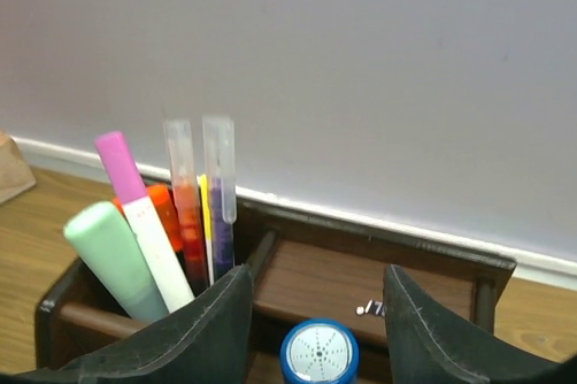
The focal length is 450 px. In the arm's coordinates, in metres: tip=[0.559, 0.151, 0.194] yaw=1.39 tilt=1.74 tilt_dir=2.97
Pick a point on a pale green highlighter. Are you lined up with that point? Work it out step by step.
Pale green highlighter: at (114, 262)
Spot straight below the gripper: (314, 322)
Offset right in the image ≈ -0.088 m
Offset up in the image ≈ 0.035 m
Image right, in the arm's axes = (cos(yaw), sin(yaw)) = (cos(1.39), sin(1.39)) = (0.180, 0.984)
Image up, in the arm's axes = (-sin(yaw), cos(yaw)) = (-0.984, 0.180)
Move = offset right * image right + offset up * image up = -0.088 * (0.180, 0.984) + 0.035 * (-0.984, 0.180) = (-0.050, -0.080) m
New position = tip + move = (0.559, 0.151) + (-0.050, -0.080) = (0.509, 0.071) m
Distance to move = sqrt((-0.050)^2 + (-0.080)^2) = 0.094 m
Lined up (within 0.02 m)? 0.094 >= 0.02, so no
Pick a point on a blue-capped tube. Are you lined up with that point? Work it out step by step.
Blue-capped tube: at (321, 381)
Spot straight below the gripper: (314, 322)
Offset right in the image ≈ 0.003 m
Offset up in the image ≈ -0.022 m
Image right, in the arm's axes = (cos(yaw), sin(yaw)) = (cos(1.39), sin(1.39)) = (0.180, 0.984)
Image up, in the arm's axes = (-sin(yaw), cos(yaw)) = (-0.984, 0.180)
Move = offset right * image right + offset up * image up = 0.003 * (0.180, 0.984) + (-0.022) * (-0.984, 0.180) = (0.022, -0.001) m
New position = tip + move = (0.559, 0.151) + (0.022, -0.001) = (0.581, 0.150) m
Distance to move = sqrt(0.022^2 + (-0.001)^2) = 0.022 m
Lined up (within 0.02 m)? 0.022 >= 0.02, so no
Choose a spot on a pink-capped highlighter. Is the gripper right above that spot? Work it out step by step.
Pink-capped highlighter: at (137, 216)
Spot straight below the gripper: (314, 322)
Offset right in the image ≈ -0.079 m
Offset up in the image ≈ 0.050 m
Image right, in the arm's axes = (cos(yaw), sin(yaw)) = (cos(1.39), sin(1.39)) = (0.180, 0.984)
Image up, in the arm's axes = (-sin(yaw), cos(yaw)) = (-0.984, 0.180)
Move = offset right * image right + offset up * image up = -0.079 * (0.180, 0.984) + 0.050 * (-0.984, 0.180) = (-0.063, -0.069) m
New position = tip + move = (0.559, 0.151) + (-0.063, -0.069) = (0.496, 0.082) m
Distance to move = sqrt((-0.063)^2 + (-0.069)^2) = 0.093 m
Lined up (within 0.02 m)? 0.093 >= 0.02, so no
